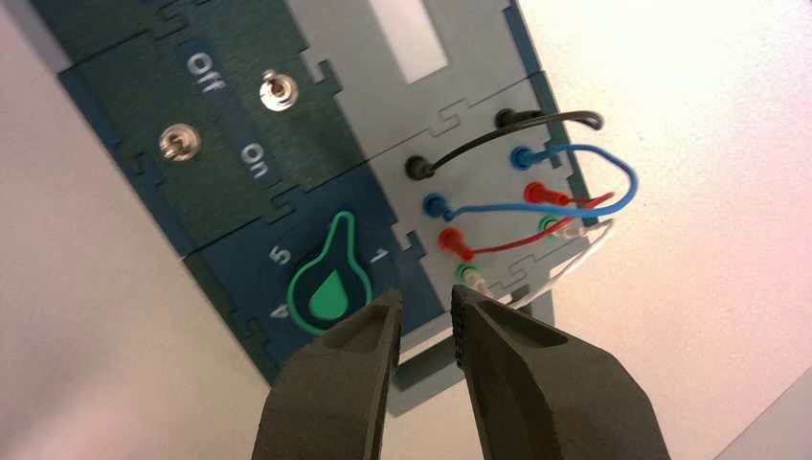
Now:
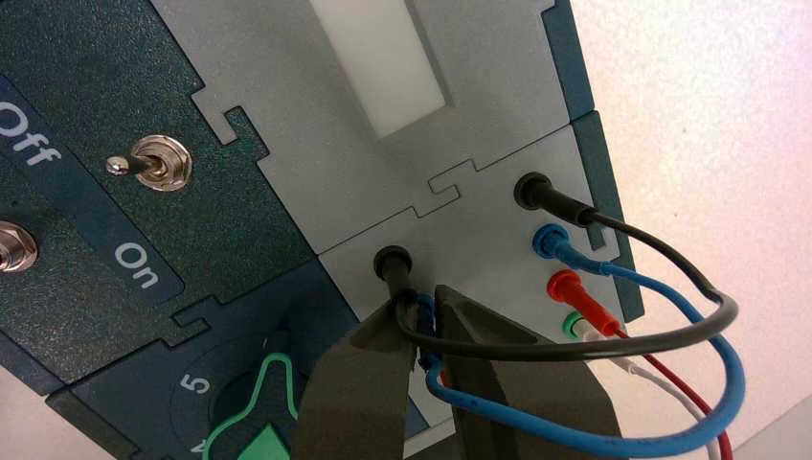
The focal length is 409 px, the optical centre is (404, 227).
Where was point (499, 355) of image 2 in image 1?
on the gripper
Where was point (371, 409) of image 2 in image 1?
on the gripper
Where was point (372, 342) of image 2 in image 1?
on the gripper
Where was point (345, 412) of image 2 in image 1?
on the gripper
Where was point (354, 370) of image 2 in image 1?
on the gripper
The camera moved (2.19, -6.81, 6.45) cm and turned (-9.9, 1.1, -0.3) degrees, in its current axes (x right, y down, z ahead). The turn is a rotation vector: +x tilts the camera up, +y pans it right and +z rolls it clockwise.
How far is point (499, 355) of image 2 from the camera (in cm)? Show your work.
Match in image 1: it moves with the camera, so can't triangulate
Depth by eye ≈ 8.1 cm
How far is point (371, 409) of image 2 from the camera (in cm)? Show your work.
Match in image 1: it moves with the camera, so can't triangulate
Depth by eye ≈ 7.0 cm
